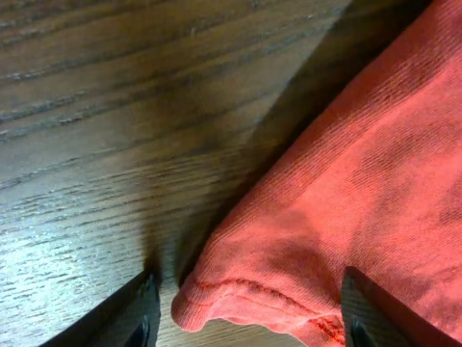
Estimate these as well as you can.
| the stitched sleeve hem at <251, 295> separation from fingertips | 0.4 centimeters |
